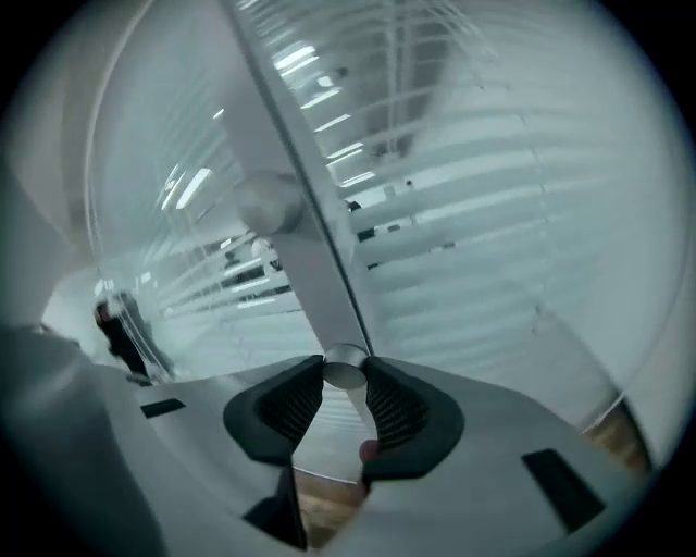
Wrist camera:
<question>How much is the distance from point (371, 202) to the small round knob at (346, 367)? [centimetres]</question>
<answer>~9.5 cm.</answer>
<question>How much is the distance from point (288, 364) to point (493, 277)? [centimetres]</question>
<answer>~13.4 cm.</answer>
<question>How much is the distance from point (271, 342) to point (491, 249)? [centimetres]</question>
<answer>~21.4 cm.</answer>
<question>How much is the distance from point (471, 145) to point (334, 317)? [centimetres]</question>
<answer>~12.9 cm.</answer>
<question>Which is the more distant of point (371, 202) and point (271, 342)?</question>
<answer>Point (271, 342).</answer>
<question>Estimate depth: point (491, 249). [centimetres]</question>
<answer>~8.4 cm.</answer>
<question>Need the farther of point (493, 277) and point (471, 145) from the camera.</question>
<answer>Point (493, 277).</answer>
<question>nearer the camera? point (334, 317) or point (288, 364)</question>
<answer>Point (288, 364).</answer>
